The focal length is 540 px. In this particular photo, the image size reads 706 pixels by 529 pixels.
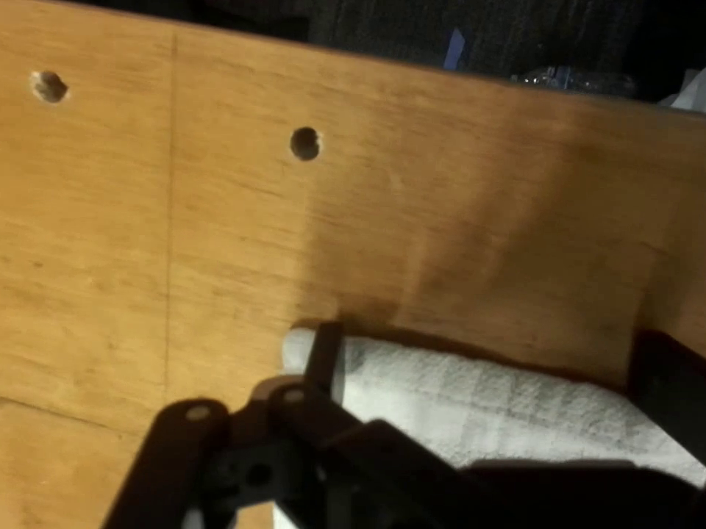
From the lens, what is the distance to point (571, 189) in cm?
14.0

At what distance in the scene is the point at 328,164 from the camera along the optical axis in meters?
0.16

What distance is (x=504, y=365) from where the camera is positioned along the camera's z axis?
16.1 centimetres

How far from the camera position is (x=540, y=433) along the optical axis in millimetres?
154

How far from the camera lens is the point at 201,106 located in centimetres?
16.1

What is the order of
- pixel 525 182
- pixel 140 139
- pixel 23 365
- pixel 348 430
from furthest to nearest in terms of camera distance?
1. pixel 23 365
2. pixel 140 139
3. pixel 525 182
4. pixel 348 430

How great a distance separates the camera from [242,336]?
182 mm

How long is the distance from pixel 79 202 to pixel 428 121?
117 millimetres

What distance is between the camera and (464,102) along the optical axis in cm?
14.1

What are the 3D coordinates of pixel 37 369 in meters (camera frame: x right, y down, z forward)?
(-0.117, 0.039, 0.210)

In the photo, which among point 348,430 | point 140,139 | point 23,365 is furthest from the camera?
point 23,365

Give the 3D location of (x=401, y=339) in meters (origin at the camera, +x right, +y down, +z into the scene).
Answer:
(0.015, 0.024, 0.167)

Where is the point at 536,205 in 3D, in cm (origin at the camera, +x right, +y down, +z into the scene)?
(5.0, -1.6, 14.4)

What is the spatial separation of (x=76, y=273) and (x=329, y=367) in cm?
11.0

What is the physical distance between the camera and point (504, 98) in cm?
13.8

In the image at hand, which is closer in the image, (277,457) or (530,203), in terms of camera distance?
(277,457)

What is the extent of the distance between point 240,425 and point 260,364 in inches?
2.74

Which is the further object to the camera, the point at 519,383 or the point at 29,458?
the point at 29,458

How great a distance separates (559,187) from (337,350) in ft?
0.24

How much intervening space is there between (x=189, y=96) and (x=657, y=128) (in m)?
0.13

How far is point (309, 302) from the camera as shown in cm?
17.1

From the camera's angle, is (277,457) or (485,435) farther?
(485,435)
